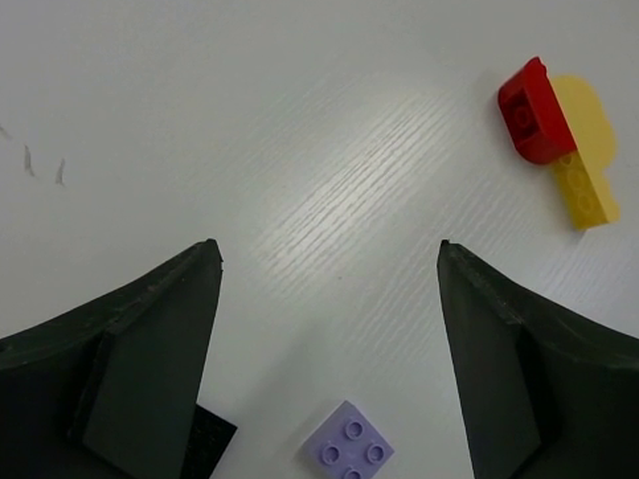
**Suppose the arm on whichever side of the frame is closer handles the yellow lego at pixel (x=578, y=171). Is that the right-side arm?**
Yes.

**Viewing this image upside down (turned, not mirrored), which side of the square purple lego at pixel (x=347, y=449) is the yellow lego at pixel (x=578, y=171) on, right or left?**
Left.

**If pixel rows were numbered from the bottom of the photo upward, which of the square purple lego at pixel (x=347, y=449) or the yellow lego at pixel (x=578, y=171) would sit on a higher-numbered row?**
The yellow lego.

